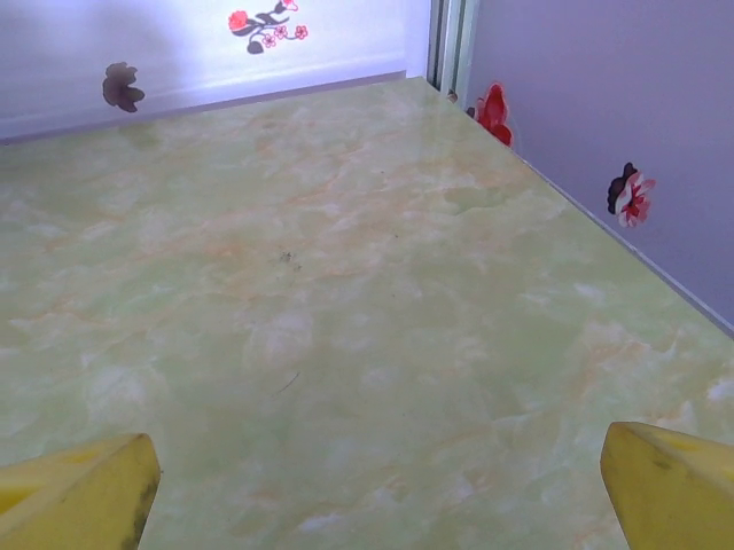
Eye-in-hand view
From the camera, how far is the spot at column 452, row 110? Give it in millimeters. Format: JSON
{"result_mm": 397}

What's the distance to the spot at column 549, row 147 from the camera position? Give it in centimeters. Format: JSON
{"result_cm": 39.0}

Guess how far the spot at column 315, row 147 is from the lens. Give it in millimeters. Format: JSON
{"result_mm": 352}

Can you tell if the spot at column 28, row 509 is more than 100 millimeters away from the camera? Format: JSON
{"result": false}

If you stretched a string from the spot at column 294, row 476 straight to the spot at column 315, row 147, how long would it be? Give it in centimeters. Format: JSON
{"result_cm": 25.5}

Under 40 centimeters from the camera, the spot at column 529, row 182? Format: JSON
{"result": true}

